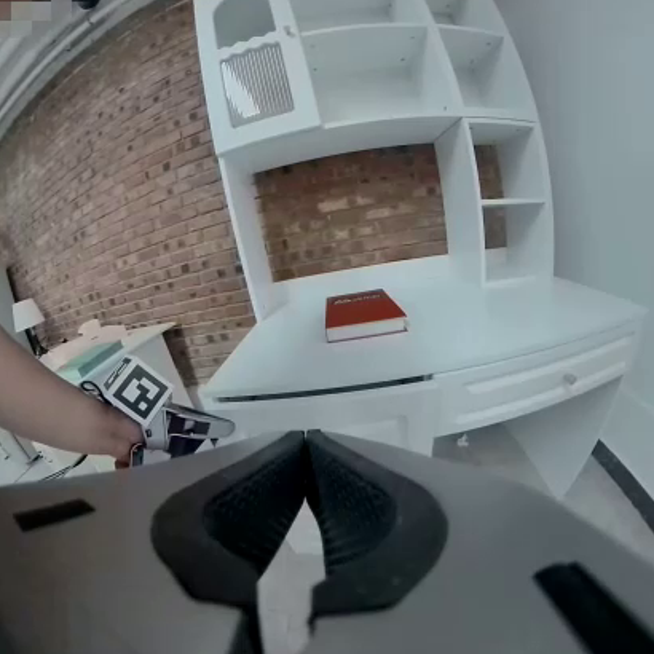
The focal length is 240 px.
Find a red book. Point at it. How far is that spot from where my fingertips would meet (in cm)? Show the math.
Where the fingertips would meet: pixel (290, 432), depth ≈ 10.7 cm
Red book: pixel (354, 316), depth ≈ 53.5 cm
Ahead = object depth - fingertip depth = 53.5 - 10.7 = 42.8 cm
Right of the fingertips ≈ 11.7 cm
Down from the fingertips ≈ -5.7 cm
Straight-line distance = √(ahead² + right² + down²) = √(42.8² + 11.7² + (-5.7)²) = 44.7 cm
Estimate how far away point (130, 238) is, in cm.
100.9
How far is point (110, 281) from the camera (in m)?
1.096
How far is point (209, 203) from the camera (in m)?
0.930
